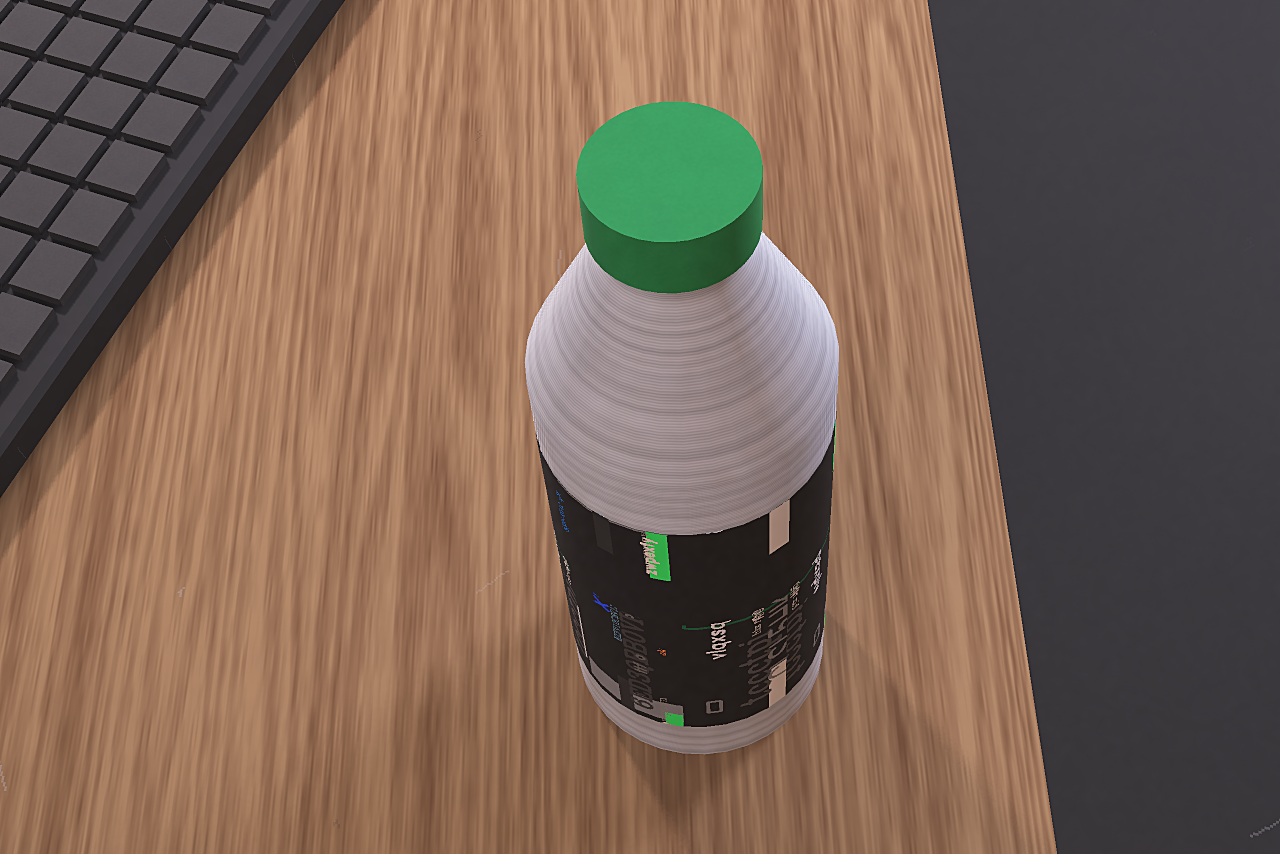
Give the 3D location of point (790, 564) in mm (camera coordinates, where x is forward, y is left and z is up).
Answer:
(357, -29, -27)

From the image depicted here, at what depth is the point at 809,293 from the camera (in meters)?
0.329

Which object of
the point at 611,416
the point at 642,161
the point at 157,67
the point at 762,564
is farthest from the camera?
the point at 157,67

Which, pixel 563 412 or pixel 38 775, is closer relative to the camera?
pixel 563 412

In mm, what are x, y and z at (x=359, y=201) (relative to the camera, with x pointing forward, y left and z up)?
(513, 79, 63)

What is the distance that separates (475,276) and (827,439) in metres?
0.181

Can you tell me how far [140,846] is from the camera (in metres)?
0.410

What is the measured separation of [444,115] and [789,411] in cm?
24.2

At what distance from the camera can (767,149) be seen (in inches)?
20.26

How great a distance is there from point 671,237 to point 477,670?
0.571ft

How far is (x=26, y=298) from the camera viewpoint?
0.482 m

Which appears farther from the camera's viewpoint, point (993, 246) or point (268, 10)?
point (268, 10)

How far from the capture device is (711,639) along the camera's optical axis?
1.205 feet

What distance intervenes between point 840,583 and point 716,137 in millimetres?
168

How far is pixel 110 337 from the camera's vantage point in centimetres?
48.8

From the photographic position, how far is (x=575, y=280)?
1.035 ft

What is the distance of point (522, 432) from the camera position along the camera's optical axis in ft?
1.529
